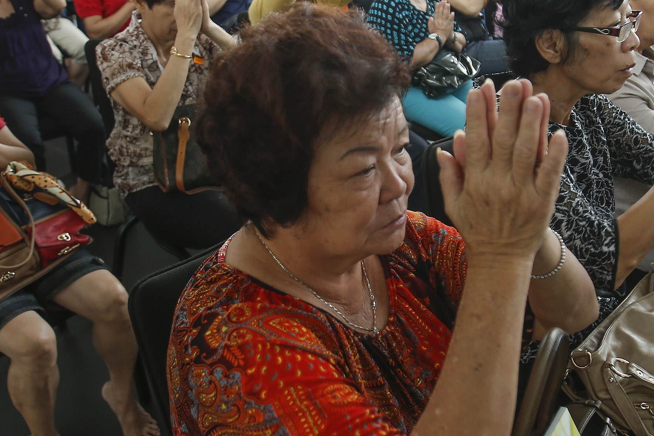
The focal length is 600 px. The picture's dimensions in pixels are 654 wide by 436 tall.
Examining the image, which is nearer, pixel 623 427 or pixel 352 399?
pixel 352 399

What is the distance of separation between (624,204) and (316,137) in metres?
1.28

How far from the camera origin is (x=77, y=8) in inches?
134

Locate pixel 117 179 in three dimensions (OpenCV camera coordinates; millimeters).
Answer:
(-769, -150, 2266)

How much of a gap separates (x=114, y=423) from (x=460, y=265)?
1.49 metres

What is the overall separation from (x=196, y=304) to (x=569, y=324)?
2.44 feet

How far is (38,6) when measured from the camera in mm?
3477

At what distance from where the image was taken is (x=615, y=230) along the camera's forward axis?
4.52 ft

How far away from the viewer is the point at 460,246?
112cm

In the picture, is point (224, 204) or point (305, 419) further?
point (224, 204)

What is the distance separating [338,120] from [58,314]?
5.71 ft

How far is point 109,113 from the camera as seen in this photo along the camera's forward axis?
8.97ft

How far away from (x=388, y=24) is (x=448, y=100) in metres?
0.51

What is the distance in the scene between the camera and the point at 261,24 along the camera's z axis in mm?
969

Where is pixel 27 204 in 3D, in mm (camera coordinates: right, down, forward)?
(-884, -46, 1840)

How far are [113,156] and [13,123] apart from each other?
1042 mm

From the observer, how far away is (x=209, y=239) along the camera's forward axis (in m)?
2.07

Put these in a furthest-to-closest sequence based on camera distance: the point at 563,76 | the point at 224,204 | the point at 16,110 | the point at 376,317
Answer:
1. the point at 16,110
2. the point at 224,204
3. the point at 563,76
4. the point at 376,317

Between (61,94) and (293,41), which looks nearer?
(293,41)

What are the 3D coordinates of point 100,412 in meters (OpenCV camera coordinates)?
(-0.76, 0.65, 2.13)

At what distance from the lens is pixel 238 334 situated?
81cm

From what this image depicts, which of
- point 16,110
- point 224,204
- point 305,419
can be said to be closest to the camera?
point 305,419

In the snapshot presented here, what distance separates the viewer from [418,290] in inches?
43.2
